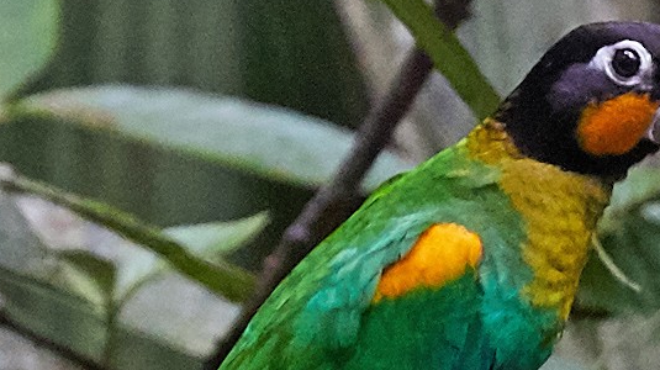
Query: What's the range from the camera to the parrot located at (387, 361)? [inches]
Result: 17.1 inches
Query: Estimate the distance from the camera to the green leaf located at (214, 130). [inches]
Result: 20.7 inches
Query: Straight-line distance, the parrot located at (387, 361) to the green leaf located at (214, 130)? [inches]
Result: 4.9 inches
